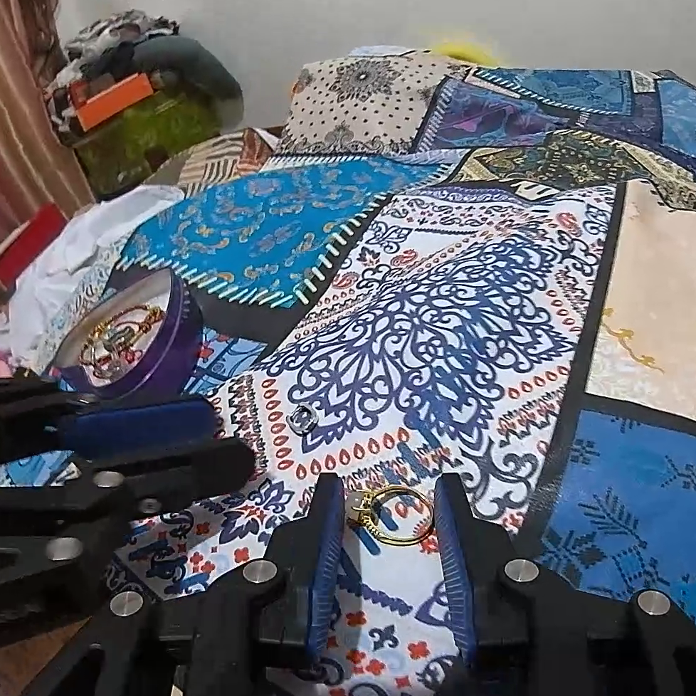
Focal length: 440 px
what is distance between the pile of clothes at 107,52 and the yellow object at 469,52 around 1.255m
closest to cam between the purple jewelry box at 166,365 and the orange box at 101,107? the purple jewelry box
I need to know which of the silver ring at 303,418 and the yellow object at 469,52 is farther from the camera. the yellow object
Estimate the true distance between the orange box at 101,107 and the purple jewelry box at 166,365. around 1.494m
